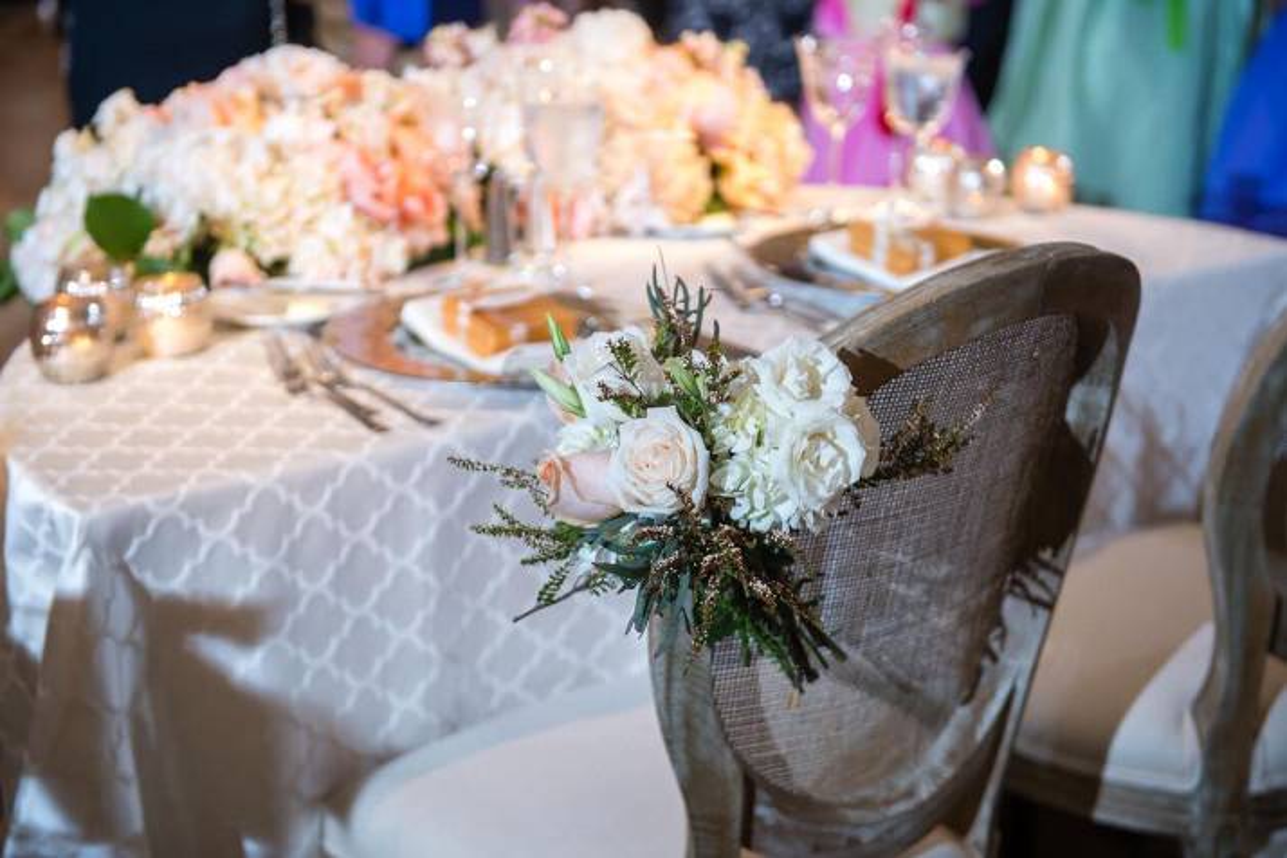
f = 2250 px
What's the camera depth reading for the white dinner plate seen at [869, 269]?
2.33 m

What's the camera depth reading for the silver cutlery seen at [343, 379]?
2.02 m

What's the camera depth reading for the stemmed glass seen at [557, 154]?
2.29 m

